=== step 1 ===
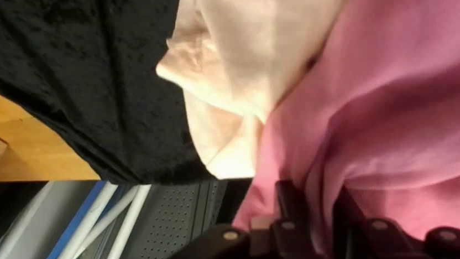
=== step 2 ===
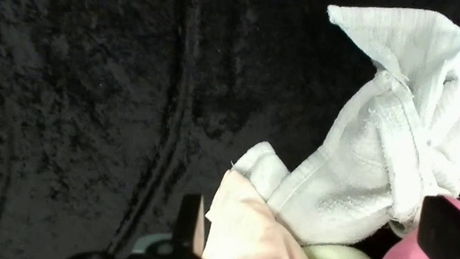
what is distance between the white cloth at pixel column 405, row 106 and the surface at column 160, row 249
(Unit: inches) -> 10.6
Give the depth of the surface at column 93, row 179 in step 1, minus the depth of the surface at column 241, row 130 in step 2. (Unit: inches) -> 9.2
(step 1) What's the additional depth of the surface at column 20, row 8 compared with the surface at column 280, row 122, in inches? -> 8.3
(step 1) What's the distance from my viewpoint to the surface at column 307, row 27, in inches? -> 6.3
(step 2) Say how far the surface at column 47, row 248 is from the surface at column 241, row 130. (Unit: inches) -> 9.3
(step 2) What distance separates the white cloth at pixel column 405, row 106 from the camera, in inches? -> 12.7
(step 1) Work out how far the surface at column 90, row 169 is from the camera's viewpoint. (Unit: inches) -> 23.7
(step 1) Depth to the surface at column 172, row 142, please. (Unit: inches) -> 19.3
